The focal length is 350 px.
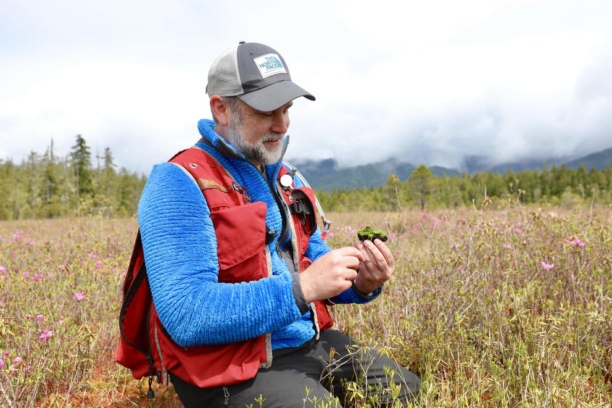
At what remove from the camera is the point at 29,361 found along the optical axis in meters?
2.23

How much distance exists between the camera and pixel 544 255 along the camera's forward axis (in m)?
3.39

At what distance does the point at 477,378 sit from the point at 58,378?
2626mm

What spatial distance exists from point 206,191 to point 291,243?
1.82 ft

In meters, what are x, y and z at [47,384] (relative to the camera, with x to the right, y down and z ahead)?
(-1.64, 1.15, 2.25)

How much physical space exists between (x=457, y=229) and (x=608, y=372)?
6.36 ft

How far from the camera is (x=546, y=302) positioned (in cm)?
257

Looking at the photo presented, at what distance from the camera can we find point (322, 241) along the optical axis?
233 cm

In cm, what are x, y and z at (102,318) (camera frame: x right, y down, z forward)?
(-181, 102, 315)

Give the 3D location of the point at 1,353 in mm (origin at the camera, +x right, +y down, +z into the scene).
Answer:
(-1921, 942, 2234)

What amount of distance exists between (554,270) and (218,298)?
319 cm

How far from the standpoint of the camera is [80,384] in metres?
2.10

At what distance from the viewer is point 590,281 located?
310 centimetres

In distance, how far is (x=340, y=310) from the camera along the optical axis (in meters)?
3.13

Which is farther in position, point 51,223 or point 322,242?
point 51,223

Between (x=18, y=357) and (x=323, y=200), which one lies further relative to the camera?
(x=323, y=200)

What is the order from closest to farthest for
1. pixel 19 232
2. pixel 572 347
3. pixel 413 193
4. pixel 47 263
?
pixel 572 347, pixel 47 263, pixel 19 232, pixel 413 193

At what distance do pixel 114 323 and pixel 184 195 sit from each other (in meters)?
2.12

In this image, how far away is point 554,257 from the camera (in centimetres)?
326

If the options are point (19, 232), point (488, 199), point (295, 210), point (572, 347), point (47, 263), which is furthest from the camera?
point (19, 232)

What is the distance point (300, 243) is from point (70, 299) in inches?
103

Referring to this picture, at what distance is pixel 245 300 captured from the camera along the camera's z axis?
54.4 inches
